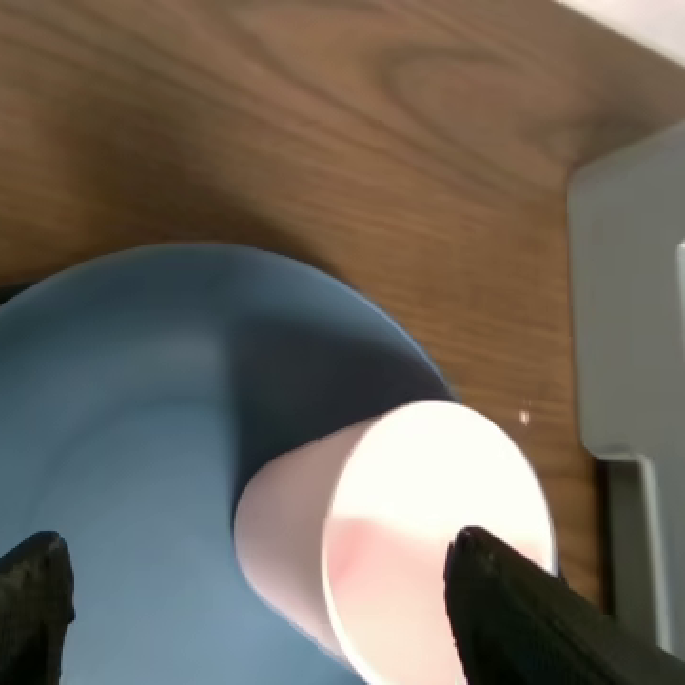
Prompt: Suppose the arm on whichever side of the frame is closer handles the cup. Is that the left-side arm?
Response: no

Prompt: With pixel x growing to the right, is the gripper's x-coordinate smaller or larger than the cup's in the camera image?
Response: smaller

